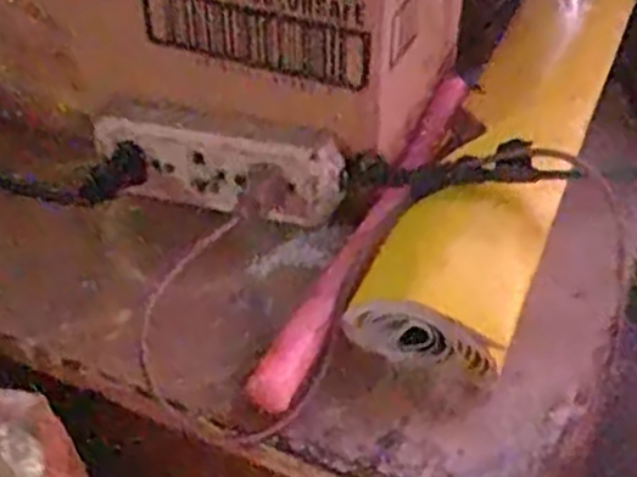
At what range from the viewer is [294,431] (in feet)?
1.212

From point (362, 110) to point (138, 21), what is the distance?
0.405 ft

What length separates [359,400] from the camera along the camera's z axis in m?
0.385

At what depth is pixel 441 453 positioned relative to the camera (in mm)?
367

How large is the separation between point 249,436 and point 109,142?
0.631 ft

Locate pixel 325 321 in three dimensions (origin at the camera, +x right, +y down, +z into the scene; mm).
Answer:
(3, 38, 406)

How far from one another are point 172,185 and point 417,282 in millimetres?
158

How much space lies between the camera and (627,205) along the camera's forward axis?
1.620 ft

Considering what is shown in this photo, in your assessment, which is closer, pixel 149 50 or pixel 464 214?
pixel 464 214

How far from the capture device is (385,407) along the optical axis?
383mm

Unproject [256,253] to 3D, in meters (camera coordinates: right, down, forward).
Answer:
(-0.033, 0.008, 0.471)

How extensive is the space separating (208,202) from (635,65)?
30.0 cm

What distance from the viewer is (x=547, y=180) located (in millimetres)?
436

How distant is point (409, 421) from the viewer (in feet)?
1.243

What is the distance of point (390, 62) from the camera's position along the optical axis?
0.448m

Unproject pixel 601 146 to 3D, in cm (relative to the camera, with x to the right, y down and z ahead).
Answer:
(16.8, -5.5, 51.7)

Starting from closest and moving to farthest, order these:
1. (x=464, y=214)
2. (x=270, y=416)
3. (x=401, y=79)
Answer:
(x=270, y=416)
(x=464, y=214)
(x=401, y=79)

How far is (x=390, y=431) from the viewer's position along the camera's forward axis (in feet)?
1.224

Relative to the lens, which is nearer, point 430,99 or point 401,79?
point 401,79

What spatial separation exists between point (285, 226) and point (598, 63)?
0.243 metres

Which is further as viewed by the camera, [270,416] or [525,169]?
[525,169]

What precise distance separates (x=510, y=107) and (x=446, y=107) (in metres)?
0.054

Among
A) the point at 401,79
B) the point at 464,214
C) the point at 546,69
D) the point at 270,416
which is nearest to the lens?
the point at 270,416
